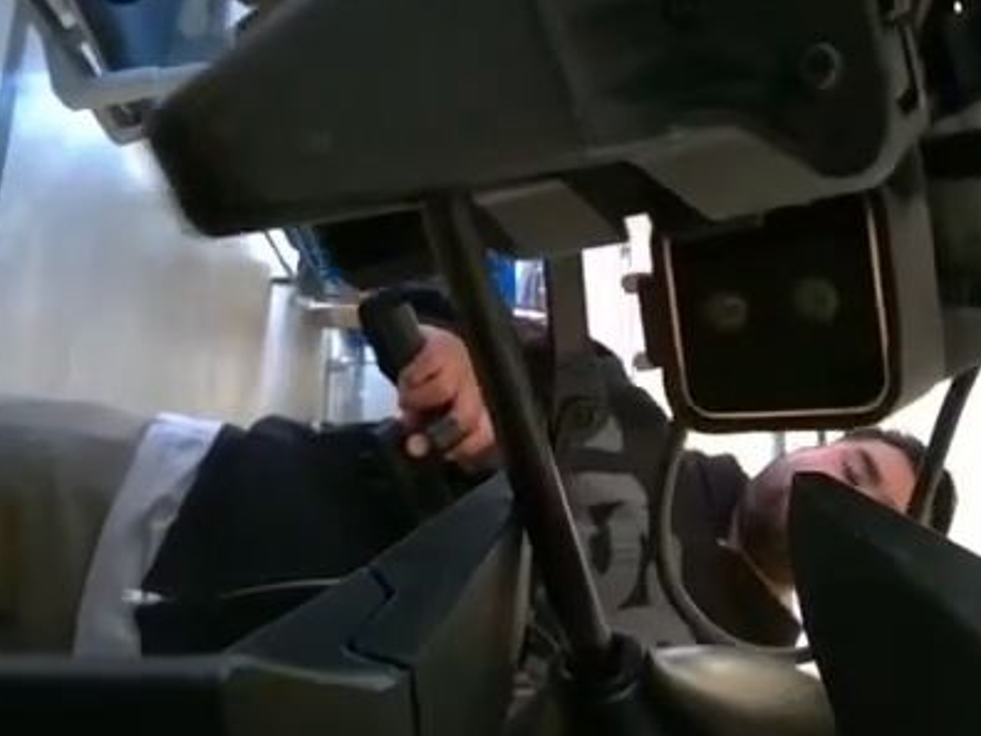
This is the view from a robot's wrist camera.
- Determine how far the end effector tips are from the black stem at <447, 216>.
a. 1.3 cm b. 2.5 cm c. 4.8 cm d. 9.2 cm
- c. 4.8 cm
